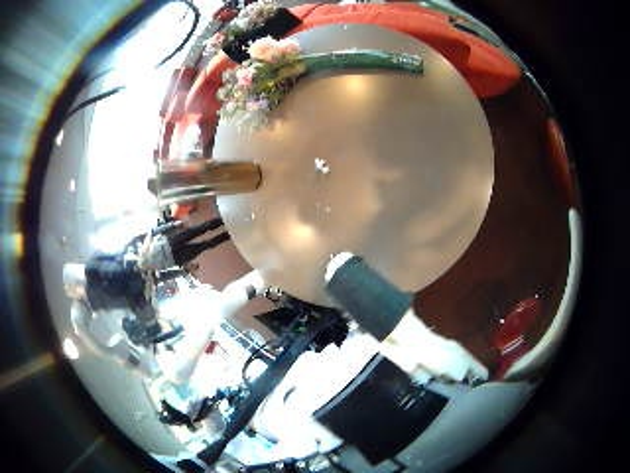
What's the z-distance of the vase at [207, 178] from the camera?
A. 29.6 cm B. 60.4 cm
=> A
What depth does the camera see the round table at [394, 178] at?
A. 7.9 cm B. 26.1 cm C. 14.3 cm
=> B
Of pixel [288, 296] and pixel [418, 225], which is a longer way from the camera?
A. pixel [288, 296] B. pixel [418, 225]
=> A
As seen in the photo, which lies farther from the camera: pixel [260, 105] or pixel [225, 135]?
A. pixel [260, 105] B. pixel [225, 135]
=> B
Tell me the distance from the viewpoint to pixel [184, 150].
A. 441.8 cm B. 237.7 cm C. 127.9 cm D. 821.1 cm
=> C
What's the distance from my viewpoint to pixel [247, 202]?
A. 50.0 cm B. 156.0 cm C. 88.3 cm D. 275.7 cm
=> A
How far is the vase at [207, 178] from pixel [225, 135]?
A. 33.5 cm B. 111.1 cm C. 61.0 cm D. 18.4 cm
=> A
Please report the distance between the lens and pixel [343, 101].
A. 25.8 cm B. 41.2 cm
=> A
